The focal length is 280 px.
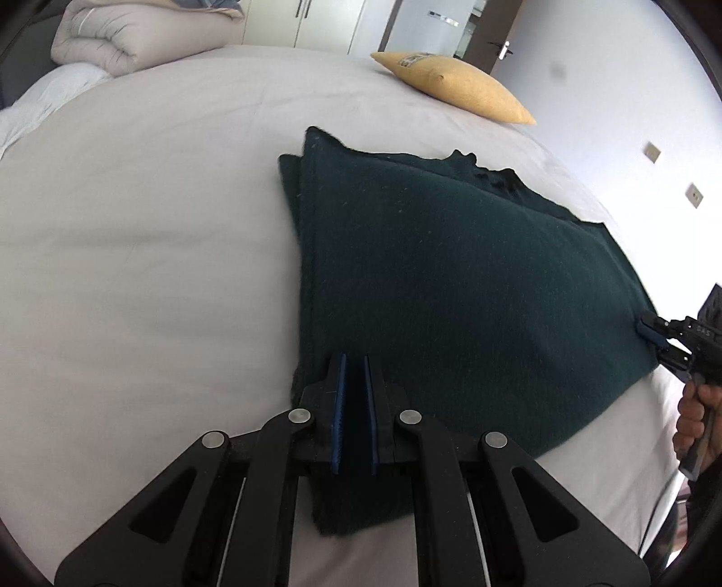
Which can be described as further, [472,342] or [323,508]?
[472,342]

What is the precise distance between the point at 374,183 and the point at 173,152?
21.8 centimetres

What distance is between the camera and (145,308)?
12.5cm

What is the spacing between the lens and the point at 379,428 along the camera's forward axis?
7.5cm

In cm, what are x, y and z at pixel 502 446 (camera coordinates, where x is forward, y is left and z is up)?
(6.1, -4.2, -4.3)

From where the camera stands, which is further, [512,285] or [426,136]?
[426,136]

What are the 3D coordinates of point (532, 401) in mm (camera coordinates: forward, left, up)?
(128, -104, -63)

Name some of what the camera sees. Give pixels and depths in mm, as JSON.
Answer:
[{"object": "bed", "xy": [135, 252], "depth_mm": 143}]

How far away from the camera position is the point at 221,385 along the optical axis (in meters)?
0.116

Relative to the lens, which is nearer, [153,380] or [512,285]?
[153,380]

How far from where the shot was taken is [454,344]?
137 mm

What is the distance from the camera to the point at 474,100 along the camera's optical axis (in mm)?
571

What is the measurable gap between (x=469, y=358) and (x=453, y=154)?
0.282 metres

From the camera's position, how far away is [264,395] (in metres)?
0.119

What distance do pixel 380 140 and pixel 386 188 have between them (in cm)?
17.7

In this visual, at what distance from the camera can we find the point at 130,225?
15.5cm

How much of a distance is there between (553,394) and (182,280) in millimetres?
236

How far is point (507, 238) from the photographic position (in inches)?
7.45
